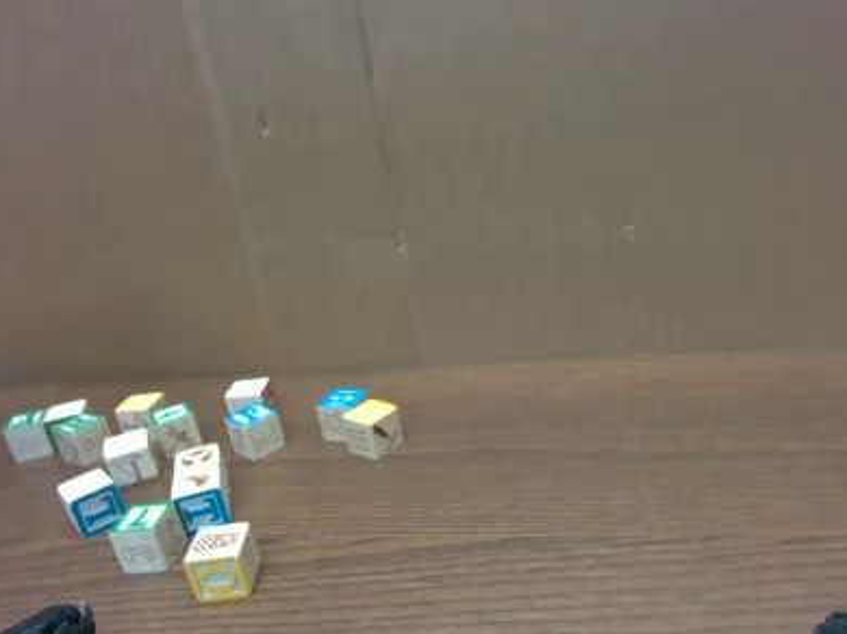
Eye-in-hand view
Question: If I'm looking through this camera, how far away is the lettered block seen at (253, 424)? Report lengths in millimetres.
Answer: 522

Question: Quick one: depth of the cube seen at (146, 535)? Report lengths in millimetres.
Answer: 410

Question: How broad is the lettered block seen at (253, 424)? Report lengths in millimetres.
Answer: 38

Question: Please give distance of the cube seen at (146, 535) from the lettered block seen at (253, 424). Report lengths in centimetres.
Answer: 13.0

